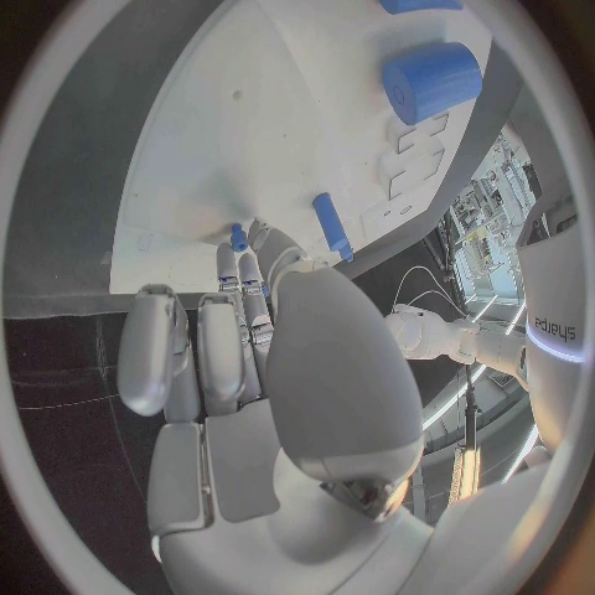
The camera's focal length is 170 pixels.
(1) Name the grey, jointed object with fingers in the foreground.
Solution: a robotic hand
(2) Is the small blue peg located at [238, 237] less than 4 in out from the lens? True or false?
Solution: False
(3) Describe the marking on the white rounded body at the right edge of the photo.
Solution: dark lettering
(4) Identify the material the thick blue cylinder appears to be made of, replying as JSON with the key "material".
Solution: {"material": "plastic"}
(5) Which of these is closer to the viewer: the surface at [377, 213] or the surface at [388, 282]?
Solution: surface at [377, 213]
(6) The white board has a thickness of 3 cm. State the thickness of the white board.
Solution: 3 cm
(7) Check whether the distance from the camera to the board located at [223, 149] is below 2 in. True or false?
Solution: False
